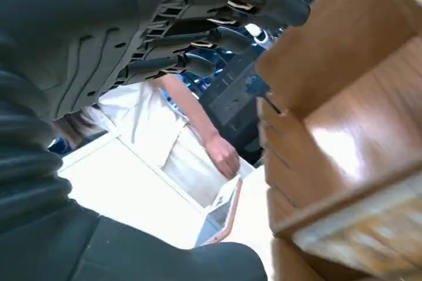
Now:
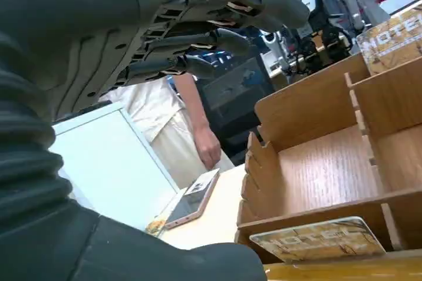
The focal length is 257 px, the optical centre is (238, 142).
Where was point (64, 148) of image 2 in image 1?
hidden
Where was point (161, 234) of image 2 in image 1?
hidden
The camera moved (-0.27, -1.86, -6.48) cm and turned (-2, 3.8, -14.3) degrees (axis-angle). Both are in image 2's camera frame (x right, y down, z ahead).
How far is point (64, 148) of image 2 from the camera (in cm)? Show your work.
Match in image 1: hidden, so can't triangulate
Depth by eye: about 40.4 cm
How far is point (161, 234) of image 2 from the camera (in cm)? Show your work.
Match in image 1: hidden, so can't triangulate
Depth by eye: about 45.0 cm
